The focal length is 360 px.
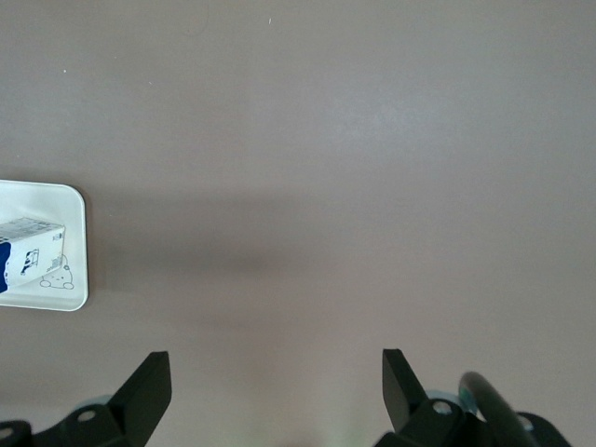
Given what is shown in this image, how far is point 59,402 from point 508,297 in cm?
83.1

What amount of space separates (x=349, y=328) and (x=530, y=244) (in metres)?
0.324

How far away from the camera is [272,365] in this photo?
2.088ft

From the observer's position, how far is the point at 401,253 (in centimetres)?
58.8

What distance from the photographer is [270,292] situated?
2.002 feet

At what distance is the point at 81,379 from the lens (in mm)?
659

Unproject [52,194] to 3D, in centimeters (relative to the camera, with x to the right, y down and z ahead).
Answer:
(-40.6, -5.1, 58.6)

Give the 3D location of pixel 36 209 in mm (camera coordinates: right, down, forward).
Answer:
(-437, -25, 593)

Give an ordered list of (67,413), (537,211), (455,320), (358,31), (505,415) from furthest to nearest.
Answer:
(67,413)
(455,320)
(537,211)
(358,31)
(505,415)

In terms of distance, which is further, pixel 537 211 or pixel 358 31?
pixel 537 211

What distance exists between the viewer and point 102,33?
0.543 metres

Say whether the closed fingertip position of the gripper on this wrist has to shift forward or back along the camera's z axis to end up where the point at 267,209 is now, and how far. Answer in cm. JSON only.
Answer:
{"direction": "forward", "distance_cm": 42.0}

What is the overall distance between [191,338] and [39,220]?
32.2cm

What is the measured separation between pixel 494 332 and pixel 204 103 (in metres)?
0.607

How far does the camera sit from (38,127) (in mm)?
573

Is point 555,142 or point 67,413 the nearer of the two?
point 555,142

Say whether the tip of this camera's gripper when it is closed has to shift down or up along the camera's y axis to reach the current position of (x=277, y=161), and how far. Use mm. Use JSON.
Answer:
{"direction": "up", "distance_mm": 160}

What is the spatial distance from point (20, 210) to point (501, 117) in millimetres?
786

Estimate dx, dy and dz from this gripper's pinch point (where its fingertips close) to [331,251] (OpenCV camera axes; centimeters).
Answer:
(6.3, -1.6, 42.9)

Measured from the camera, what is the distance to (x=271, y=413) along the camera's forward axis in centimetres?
65.6

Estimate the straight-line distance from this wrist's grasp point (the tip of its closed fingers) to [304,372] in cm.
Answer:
51.4

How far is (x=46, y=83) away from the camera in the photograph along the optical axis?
1.838 feet

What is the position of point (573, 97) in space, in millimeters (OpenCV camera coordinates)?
(406, -190, 531)

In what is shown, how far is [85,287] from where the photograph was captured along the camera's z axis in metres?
0.615

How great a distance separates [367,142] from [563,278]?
15.49 inches

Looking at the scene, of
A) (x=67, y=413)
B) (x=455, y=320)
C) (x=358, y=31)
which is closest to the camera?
(x=358, y=31)
